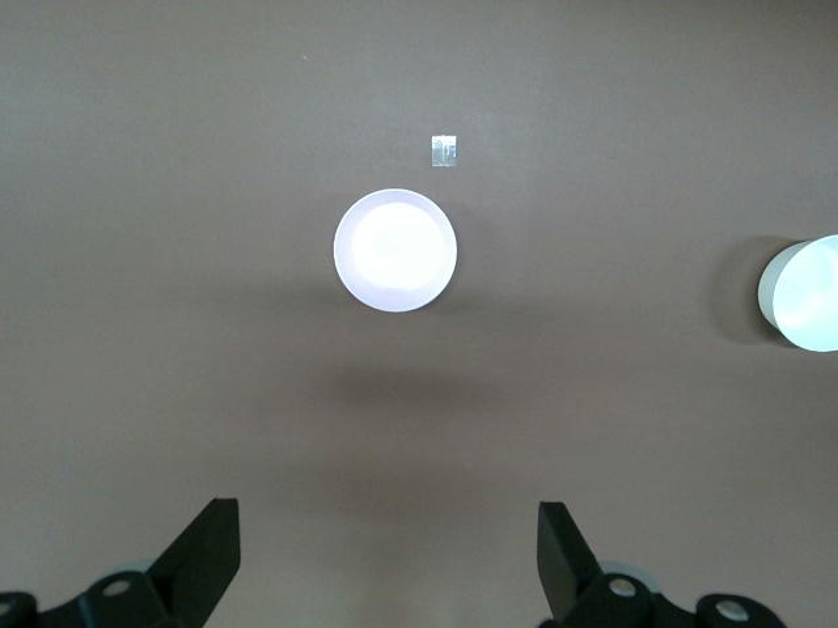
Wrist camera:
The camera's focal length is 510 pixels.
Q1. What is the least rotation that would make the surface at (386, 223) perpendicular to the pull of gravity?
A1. 3°

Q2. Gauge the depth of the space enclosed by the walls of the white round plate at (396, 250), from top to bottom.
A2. 15 mm

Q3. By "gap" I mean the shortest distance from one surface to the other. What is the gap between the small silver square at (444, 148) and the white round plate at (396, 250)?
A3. 32 mm

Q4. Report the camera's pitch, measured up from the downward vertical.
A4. 13°

